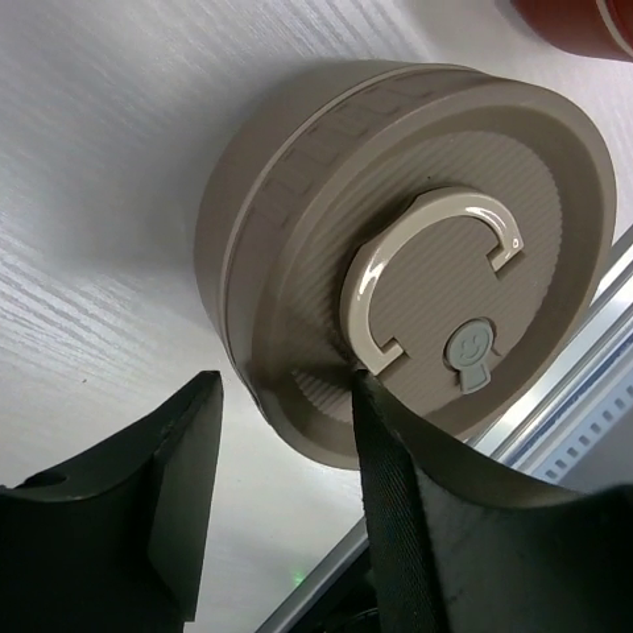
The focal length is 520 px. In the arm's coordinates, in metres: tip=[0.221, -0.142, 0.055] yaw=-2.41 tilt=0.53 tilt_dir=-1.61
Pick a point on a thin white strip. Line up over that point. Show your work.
Thin white strip: at (608, 20)
Going straight down, the gripper lands at: (282, 383)
Gap right in the picture ≈ 0.105 m
Gap up in the picture ≈ 0.091 m
Picture right, in the arm's axes = (cos(yaw), sin(yaw)) = (cos(-2.41), sin(-2.41)) = (-0.744, -0.668)
Picture up, in the arm's axes = (-sin(yaw), cos(yaw)) = (0.668, -0.744)
Move = gap right × picture right + gap up × picture up = 0.105 × (-0.744, -0.668) + 0.091 × (0.668, -0.744) = (-0.017, -0.138) m
Target = tip + move = (0.221, -0.142) + (-0.017, -0.138) = (0.204, -0.280) m
Distance to move = √((-0.017)² + (-0.138)²) = 0.139 m
Lined up already (within 0.02 m)? 0.139 ≥ 0.02, so no
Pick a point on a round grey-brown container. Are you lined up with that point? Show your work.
Round grey-brown container: at (359, 144)
Going straight down, the gripper lands at: (282, 383)
Gap right in the picture ≈ 0.008 m
Gap up in the picture ≈ 0.069 m
Picture right, in the arm's axes = (cos(yaw), sin(yaw)) = (cos(-2.41), sin(-2.41)) = (-0.744, -0.668)
Picture up, in the arm's axes = (-sin(yaw), cos(yaw)) = (0.668, -0.744)
Move = gap right × picture right + gap up × picture up = 0.008 × (-0.744, -0.668) + 0.069 × (0.668, -0.744) = (0.040, -0.057) m
Target = tip + move = (0.221, -0.142) + (0.040, -0.057) = (0.261, -0.199) m
Distance to move = √(0.040² + (-0.057)²) = 0.070 m
Lined up (within 0.02 m)? 0.070 ≥ 0.02, so no
